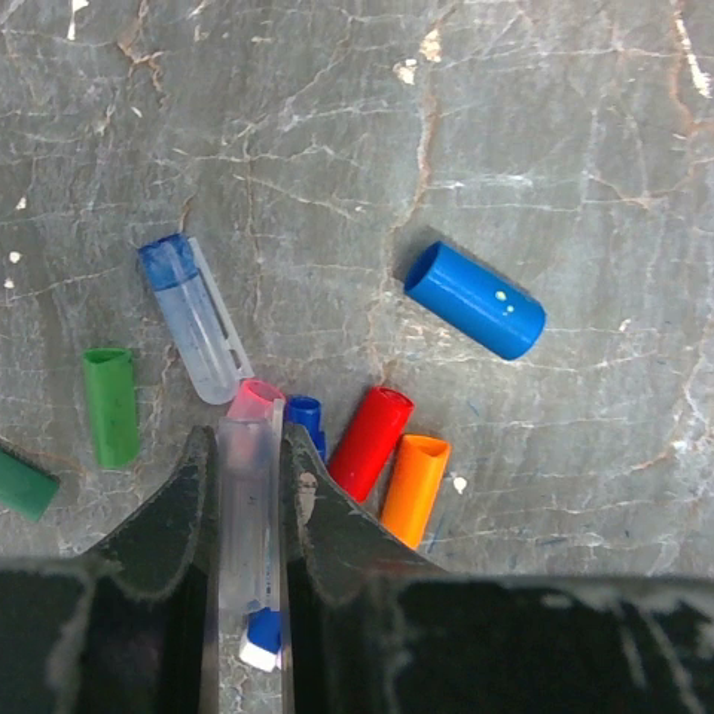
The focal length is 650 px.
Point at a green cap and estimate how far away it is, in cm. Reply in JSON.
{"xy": [106, 360], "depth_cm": 16.3}
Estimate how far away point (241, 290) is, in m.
0.161
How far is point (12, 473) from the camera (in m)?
0.175
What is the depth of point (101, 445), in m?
0.168
